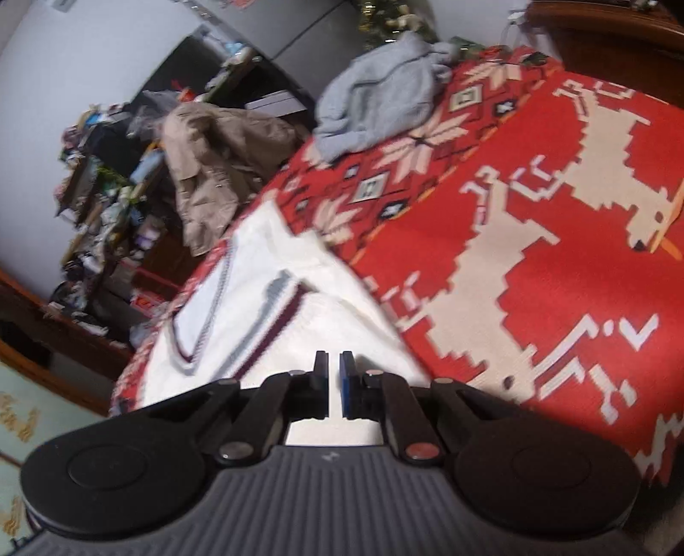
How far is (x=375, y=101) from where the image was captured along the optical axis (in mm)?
270

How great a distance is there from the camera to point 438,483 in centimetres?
4.6

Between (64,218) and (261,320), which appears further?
(64,218)

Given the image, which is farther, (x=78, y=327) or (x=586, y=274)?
(x=78, y=327)

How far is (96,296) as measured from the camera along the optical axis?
2.046 m

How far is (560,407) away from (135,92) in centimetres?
222.7

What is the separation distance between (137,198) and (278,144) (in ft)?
2.850

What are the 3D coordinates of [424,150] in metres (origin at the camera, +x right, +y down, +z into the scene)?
(0.070, -0.100, 0.217)

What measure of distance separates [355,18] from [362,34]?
3.75 inches

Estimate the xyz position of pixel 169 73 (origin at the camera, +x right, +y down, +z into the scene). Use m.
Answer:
(-0.960, -1.245, 1.407)

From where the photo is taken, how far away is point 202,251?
1.065m

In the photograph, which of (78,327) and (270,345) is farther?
(78,327)

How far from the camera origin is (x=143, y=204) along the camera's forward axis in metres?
1.554

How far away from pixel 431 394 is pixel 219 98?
1.571 m

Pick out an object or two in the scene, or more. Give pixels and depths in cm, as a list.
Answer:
- shelf clutter (107,193): 167.5 cm
- red blanket (535,257): 11.8 cm

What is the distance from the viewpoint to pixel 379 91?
0.265m

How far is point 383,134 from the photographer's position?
263 mm

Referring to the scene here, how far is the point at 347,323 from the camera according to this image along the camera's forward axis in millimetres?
171
